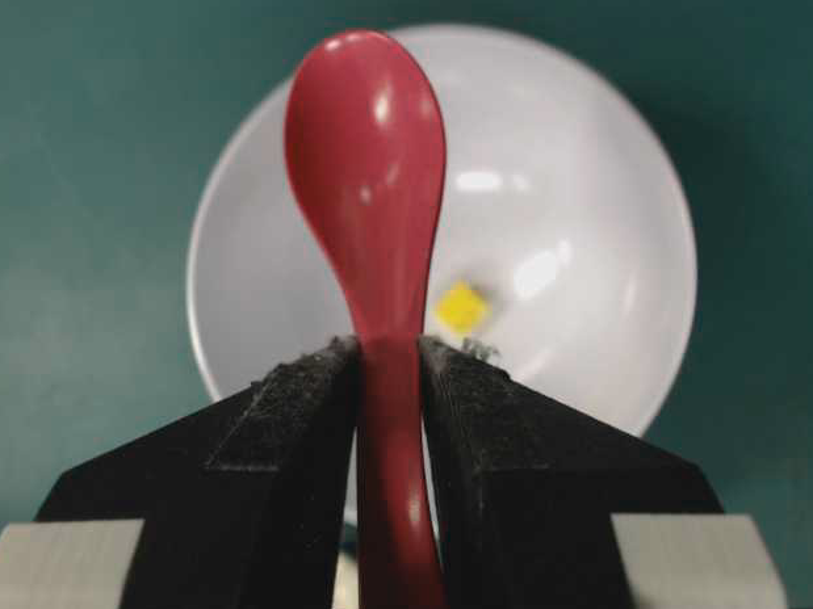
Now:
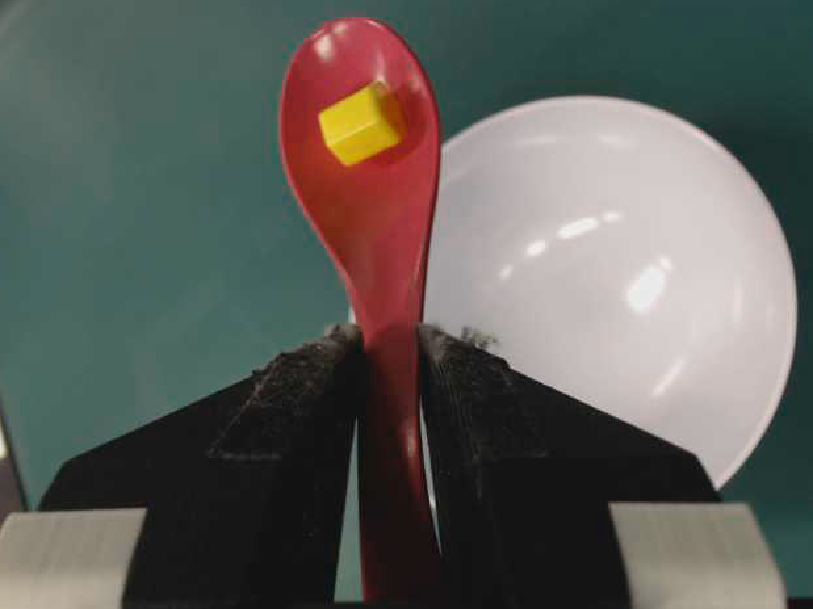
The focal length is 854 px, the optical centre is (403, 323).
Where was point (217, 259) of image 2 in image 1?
[36, 83]
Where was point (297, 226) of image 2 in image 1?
[142, 68]
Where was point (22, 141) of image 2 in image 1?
out of view
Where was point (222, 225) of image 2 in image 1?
[48, 42]
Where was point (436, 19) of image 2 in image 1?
out of view
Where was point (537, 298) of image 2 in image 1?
hidden
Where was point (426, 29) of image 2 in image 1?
out of view
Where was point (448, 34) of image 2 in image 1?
out of view
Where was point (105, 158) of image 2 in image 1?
out of view
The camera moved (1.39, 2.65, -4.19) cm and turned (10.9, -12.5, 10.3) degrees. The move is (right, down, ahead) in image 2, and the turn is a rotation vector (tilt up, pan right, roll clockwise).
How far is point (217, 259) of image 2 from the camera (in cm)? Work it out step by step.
Same point in image 1: (36, 83)
Lens distortion: small
Corrected for the turn = (36, 83) rotated by (-10.9, 12.5, -10.3) degrees = (228, 308)
Shift in y = 308 − 259 = 49 px
Pixels from centre = 308 − 323 = -15 px
Depth = (focal length × move down − pixels from centre × move ahead) ÷ shift = (854 × 2.65 − (-15) × (-4.19)) ÷ 49 = (2263.1 − 62.85) ÷ 49 = 2200.25 ÷ 49 = 44.9 cm
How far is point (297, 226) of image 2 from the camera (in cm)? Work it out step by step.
Same point in image 1: (142, 68)
Lens distortion: small
Corrected for the turn = (142, 68) rotated by (-10.9, 12.5, -10.3) degrees = (317, 275)
Shift in y = 275 − 226 = 49 px
Pixels from centre = 275 − 323 = -48 px
Depth = (focal length × move down − pixels from centre × move ahead) ÷ shift = (854 × 2.65 − (-48) × (-4.19)) ÷ 49 = (2263.1 − 201.12) ÷ 49 = 2061.98 ÷ 49 = 42.1 cm
